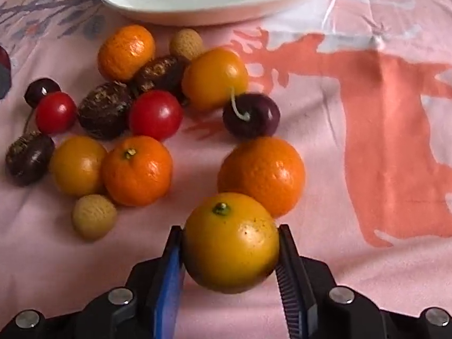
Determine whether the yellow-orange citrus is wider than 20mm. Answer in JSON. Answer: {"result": true}
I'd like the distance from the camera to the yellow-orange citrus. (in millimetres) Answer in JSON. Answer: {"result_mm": 96}
